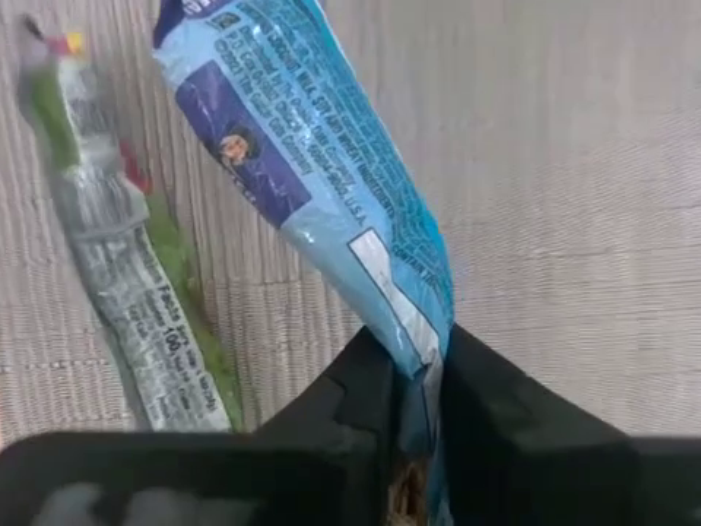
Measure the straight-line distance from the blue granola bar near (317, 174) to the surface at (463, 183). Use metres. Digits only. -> 0.076
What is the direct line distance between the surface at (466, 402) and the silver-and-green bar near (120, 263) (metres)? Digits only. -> 0.101
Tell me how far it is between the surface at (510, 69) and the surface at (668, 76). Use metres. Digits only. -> 0.048
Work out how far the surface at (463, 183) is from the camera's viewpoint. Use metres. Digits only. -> 0.147
